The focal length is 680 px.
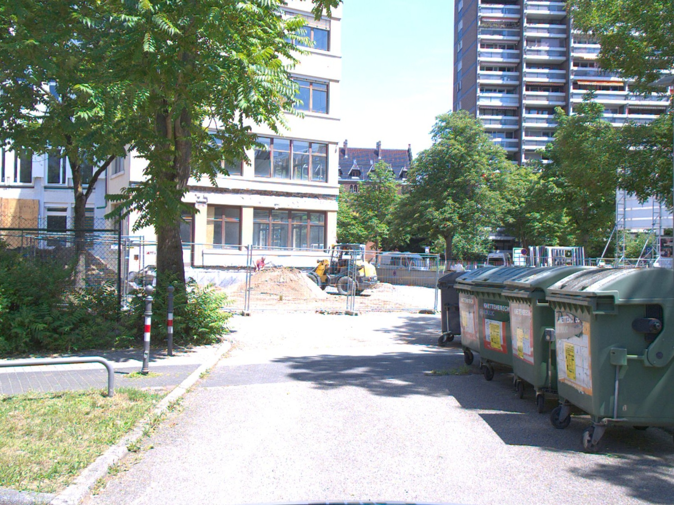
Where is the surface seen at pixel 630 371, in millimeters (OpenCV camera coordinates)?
(2334, 904, 5461)

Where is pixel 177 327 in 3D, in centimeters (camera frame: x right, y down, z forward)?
(-261, 117, 1114)

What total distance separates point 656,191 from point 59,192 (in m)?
36.2

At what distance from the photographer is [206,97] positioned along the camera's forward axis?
32.6 feet

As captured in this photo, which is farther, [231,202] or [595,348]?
[231,202]

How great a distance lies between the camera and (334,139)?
43703 millimetres

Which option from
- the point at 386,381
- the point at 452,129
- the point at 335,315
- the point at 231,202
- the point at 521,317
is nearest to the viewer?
the point at 521,317

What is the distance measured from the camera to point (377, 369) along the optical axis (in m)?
9.76

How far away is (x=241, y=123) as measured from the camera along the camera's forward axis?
9.71 meters

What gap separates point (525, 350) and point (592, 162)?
9771mm

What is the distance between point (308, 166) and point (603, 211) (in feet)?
59.3

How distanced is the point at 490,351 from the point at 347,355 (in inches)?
126

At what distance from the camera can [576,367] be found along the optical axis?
19.9 feet

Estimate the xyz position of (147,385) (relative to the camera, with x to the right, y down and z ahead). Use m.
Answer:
(-2.22, 1.48, 7.94)

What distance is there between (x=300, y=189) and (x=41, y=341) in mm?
32368

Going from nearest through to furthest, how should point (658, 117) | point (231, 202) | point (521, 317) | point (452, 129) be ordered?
point (521, 317), point (658, 117), point (231, 202), point (452, 129)

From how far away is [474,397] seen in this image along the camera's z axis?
789 centimetres

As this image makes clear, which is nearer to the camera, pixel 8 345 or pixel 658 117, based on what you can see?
pixel 8 345

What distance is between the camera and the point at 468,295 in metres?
10.2

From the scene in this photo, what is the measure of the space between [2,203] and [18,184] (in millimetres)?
1475

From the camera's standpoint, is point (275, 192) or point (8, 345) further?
point (275, 192)

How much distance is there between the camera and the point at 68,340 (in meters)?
10.5

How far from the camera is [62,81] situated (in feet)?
34.4
